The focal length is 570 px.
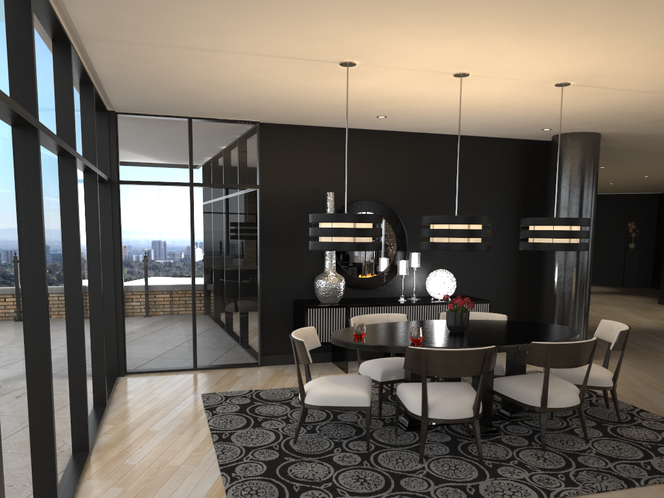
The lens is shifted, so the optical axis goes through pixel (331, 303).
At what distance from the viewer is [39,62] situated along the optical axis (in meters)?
2.96

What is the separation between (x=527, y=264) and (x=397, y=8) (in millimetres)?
5045

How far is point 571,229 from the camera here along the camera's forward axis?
4522 mm

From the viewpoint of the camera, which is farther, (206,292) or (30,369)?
(206,292)

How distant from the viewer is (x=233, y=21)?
10.7ft

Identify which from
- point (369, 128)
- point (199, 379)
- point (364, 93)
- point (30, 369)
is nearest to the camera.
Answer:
point (30, 369)

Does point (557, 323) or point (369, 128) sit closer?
point (369, 128)

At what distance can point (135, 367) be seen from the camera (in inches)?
245

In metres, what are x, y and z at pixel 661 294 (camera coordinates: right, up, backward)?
(7.40, 0.22, -12.85)

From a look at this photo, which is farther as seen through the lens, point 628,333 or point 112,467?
point 628,333

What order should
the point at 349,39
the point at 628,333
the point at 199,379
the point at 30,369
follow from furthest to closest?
the point at 199,379
the point at 628,333
the point at 349,39
the point at 30,369

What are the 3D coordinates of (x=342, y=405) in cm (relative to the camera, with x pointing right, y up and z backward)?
(8, -71, -402)

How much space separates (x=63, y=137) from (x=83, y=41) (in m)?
0.64

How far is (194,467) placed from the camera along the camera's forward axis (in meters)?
3.78

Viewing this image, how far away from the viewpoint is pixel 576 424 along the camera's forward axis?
15.2ft

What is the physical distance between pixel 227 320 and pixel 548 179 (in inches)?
175

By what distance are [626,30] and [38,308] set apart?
3580 millimetres

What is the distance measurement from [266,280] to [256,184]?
108 cm

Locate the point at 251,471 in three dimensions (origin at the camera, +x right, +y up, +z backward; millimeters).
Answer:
(-520, -1076, -3684)

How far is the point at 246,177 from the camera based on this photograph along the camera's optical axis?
20.7 ft

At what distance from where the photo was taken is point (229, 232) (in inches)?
249

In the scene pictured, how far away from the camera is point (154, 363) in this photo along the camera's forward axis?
6273mm

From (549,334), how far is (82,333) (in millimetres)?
3423
